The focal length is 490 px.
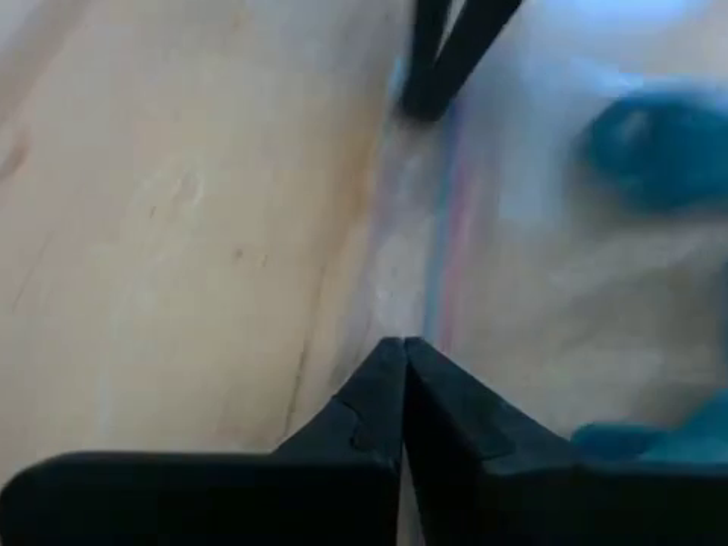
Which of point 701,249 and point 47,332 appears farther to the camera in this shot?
point 701,249

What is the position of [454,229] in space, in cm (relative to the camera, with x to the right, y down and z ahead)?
(2.5, -1.2, 13.8)

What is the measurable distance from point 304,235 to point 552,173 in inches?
3.22

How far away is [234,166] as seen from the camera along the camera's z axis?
0.432ft

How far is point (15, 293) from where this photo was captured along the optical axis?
10.8 centimetres

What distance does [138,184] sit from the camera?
0.407 feet

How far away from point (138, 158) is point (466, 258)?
0.091 m

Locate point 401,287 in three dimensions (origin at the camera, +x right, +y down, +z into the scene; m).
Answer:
(0.010, 0.004, 0.128)

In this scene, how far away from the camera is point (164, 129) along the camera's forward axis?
0.429ft

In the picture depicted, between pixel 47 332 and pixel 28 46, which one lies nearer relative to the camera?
pixel 47 332

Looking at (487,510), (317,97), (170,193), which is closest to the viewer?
(487,510)

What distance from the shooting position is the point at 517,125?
158 mm

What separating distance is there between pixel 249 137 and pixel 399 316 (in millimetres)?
64

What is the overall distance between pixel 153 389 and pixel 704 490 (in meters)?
0.102

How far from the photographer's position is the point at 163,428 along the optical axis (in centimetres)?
10.4

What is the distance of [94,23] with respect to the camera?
0.139m

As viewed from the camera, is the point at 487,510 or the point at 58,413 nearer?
the point at 487,510

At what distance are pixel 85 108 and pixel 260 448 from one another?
0.324 feet

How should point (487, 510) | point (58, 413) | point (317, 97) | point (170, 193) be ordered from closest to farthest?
point (487, 510)
point (58, 413)
point (170, 193)
point (317, 97)

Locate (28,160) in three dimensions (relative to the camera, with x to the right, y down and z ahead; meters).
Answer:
(-0.084, -0.028, 0.120)

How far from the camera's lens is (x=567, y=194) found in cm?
15.2

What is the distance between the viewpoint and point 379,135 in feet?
0.479

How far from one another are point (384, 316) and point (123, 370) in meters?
0.062
